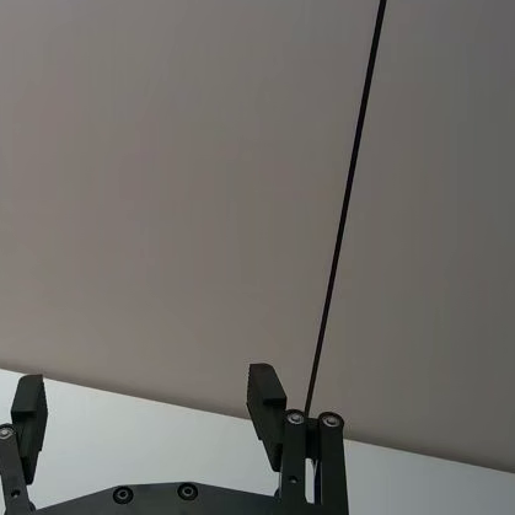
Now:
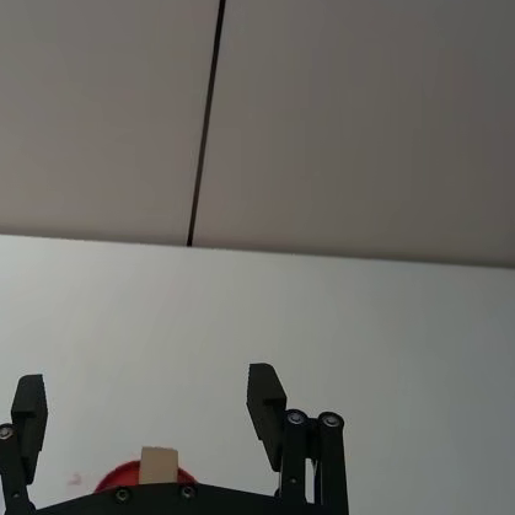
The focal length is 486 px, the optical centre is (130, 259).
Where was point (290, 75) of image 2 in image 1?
[400, 295]
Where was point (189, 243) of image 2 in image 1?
hidden
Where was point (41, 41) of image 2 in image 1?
[187, 253]
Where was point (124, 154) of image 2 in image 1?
[247, 344]
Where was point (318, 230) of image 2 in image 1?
[436, 436]
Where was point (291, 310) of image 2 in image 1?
out of view
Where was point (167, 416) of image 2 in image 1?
out of view
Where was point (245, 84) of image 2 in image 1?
[358, 298]
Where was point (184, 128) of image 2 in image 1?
[302, 329]
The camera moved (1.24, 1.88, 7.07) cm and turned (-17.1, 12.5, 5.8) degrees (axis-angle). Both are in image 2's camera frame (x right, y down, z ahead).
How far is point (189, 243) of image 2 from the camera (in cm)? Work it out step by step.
In image 1: hidden, so can't triangulate
Estimated depth ≈ 41.7 cm
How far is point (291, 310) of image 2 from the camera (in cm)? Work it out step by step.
In image 1: out of view, so can't triangulate
Estimated depth ≈ 36.0 cm
